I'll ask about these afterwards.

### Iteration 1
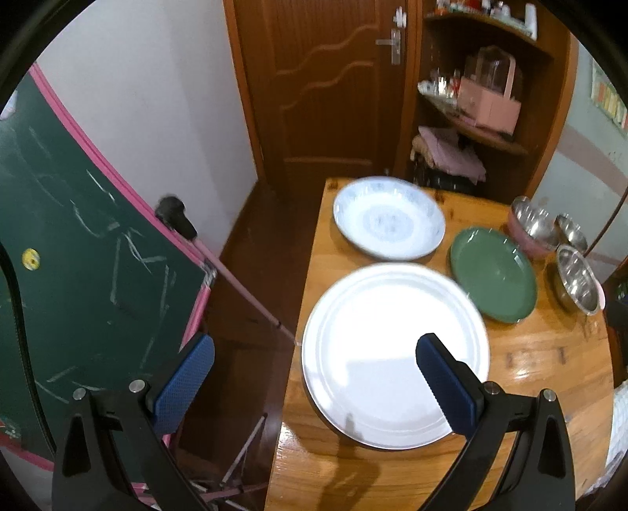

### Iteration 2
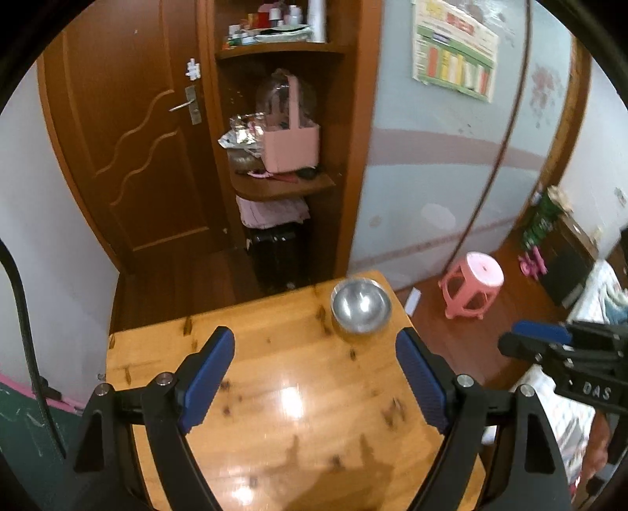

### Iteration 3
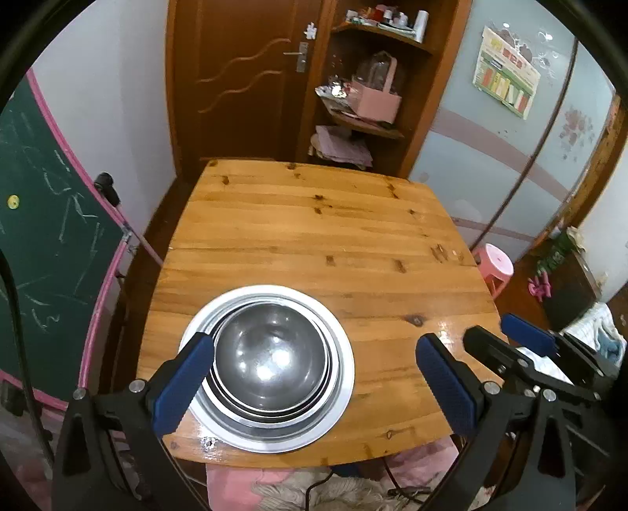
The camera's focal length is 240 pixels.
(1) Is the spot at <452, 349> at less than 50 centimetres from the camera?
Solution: Yes
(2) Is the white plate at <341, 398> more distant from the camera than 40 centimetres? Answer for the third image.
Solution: No
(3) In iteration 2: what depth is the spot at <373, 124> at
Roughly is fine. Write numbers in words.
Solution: Fifty-three centimetres
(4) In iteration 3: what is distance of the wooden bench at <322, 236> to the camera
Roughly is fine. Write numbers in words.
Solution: Forty-six centimetres
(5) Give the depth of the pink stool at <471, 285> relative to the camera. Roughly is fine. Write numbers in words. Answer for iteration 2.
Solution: One hundred four centimetres
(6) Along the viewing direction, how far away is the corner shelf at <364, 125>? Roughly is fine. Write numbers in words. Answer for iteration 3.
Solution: Eighty-four centimetres
